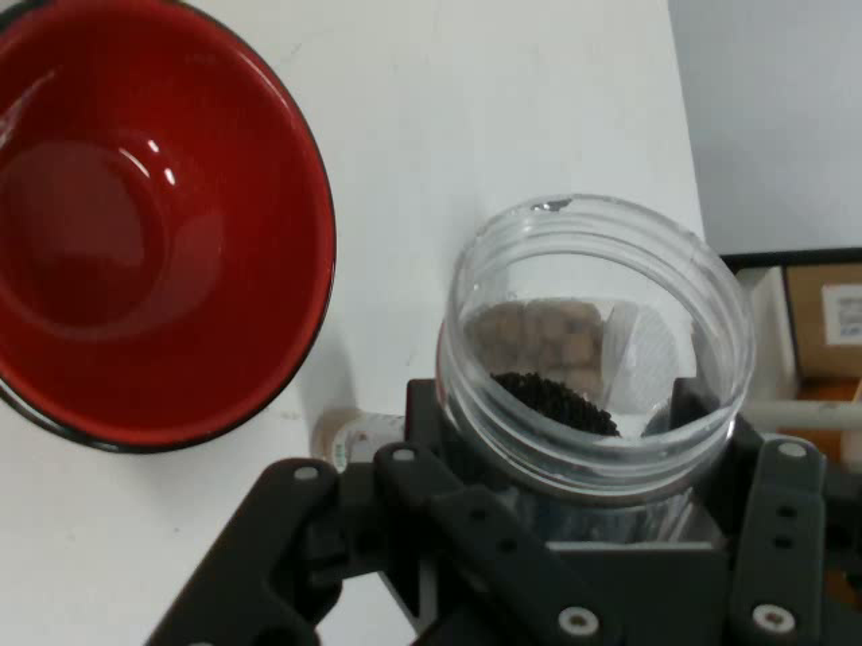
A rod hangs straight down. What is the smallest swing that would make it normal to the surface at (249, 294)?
approximately 65°
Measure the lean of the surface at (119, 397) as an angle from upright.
approximately 23°
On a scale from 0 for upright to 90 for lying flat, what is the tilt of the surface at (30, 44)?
approximately 32°
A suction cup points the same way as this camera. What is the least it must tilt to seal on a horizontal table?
approximately 51°
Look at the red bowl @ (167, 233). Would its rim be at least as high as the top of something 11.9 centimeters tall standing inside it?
nope
